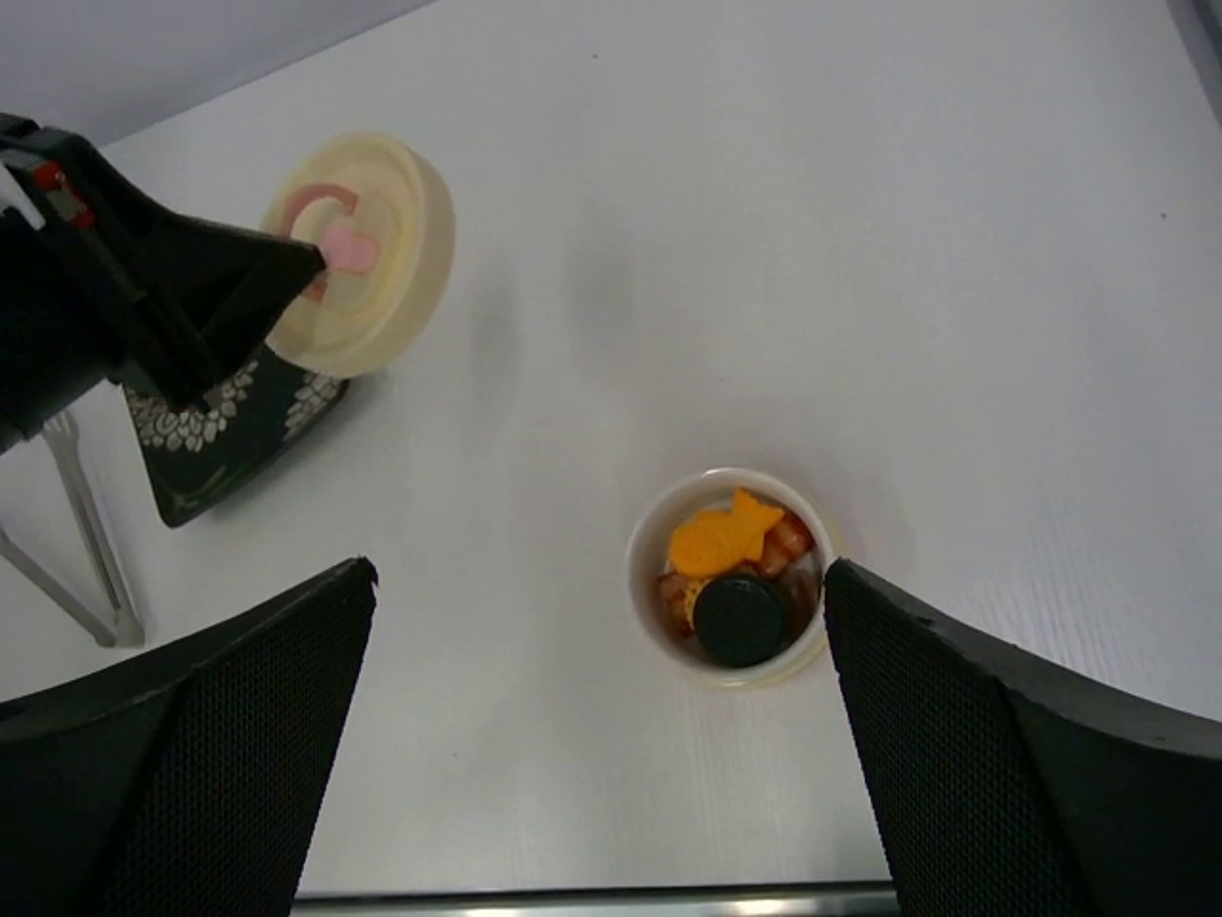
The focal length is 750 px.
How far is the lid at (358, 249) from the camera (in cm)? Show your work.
Real span ≈ 11.5 cm
Opposite edges: (353, 135), (365, 371)
Span in the image = √((365 − 353)² + (371 − 135)²) = 236 px
Distance = focal length × real span / span in the image = 750 × 11.5 / 236 = 36.5 cm
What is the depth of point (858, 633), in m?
0.125
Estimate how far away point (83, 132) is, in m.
0.778
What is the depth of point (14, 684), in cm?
61.1
